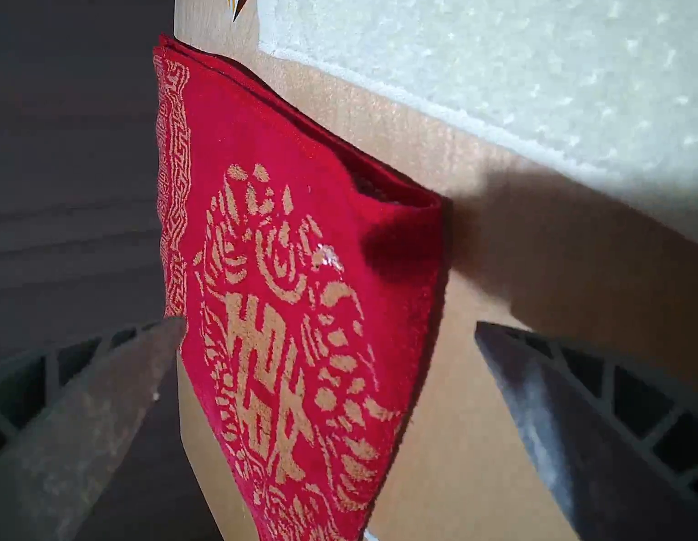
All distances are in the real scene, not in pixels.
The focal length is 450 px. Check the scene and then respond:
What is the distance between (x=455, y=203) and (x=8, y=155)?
938mm

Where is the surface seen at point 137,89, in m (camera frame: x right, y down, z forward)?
(-0.430, -0.359, 0.819)

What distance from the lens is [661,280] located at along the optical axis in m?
0.096

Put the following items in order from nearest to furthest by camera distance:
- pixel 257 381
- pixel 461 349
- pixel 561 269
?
pixel 561 269
pixel 461 349
pixel 257 381

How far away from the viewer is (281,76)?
0.694 ft

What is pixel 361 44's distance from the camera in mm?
144

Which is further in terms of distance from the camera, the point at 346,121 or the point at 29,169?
the point at 29,169

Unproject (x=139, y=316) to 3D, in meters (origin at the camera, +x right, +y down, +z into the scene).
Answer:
(-0.536, 0.127, 1.117)

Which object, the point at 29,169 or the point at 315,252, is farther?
the point at 29,169

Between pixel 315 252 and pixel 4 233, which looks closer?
pixel 315 252

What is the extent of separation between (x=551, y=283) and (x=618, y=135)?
4.5 centimetres

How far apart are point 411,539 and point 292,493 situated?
10.0 centimetres

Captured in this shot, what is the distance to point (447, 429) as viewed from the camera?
0.167m

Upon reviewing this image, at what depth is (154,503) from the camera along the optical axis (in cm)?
161.9

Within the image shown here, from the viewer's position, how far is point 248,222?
0.250m

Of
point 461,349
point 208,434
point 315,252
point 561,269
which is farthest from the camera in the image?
point 208,434

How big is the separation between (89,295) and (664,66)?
1152mm

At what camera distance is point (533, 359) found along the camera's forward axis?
9.0 cm

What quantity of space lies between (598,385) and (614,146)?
0.049m

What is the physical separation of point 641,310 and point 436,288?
0.218 ft

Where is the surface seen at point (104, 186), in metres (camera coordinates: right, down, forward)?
(-0.519, -0.168, 0.885)

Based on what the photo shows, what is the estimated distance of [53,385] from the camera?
0.240ft

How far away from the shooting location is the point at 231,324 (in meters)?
0.283
